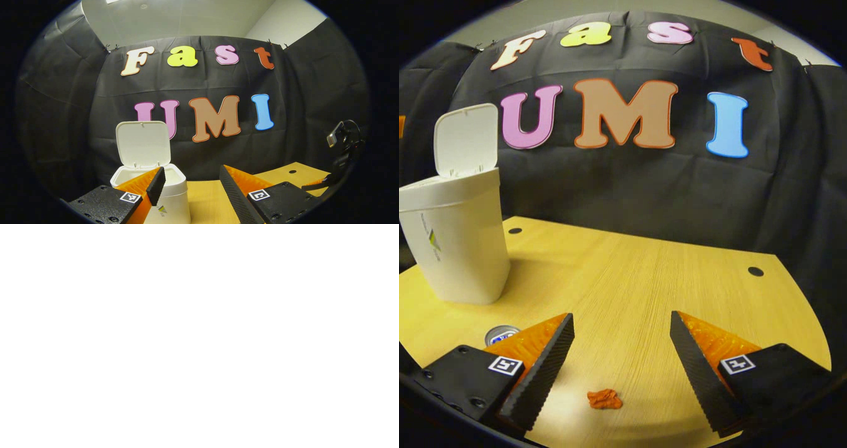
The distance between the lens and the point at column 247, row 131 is 725 mm.
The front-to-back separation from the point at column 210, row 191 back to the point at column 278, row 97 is 229 mm.
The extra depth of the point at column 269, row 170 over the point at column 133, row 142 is 305 mm.
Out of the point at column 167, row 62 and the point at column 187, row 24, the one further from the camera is the point at column 187, row 24.
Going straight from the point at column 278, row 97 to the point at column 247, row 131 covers 370 mm.
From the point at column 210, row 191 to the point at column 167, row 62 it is 977 mm.
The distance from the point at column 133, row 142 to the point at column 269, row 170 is 878 mm.
